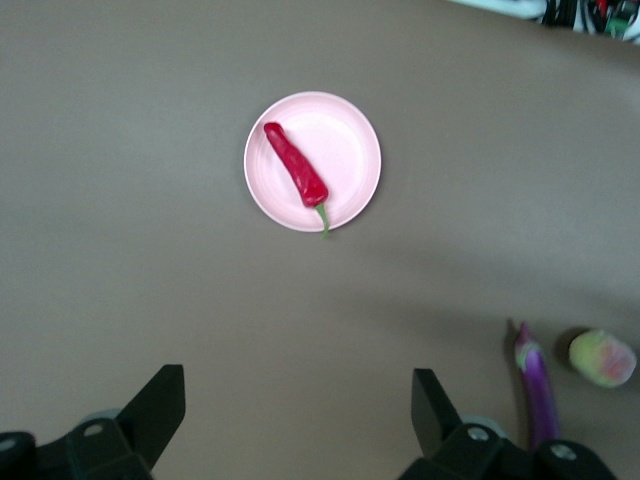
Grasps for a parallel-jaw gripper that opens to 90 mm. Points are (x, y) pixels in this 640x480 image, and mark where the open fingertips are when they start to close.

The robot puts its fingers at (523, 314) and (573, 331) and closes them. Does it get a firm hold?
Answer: No

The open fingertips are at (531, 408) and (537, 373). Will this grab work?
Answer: No

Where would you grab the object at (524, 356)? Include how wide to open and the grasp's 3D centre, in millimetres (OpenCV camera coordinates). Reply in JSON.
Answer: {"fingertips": [[510, 394], [556, 375]], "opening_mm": 78, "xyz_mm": [329, 221, 602]}

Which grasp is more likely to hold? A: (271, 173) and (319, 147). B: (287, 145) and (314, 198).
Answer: A

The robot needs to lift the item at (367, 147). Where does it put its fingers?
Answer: [[286, 180], [317, 161]]

